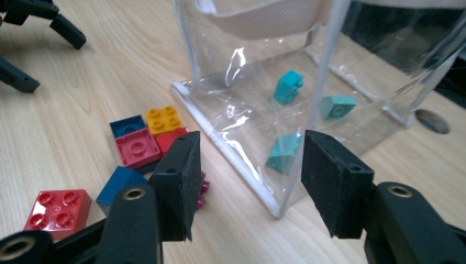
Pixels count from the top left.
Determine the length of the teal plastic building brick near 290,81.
42 mm

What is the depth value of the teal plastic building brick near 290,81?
296 mm

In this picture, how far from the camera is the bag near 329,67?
133 mm

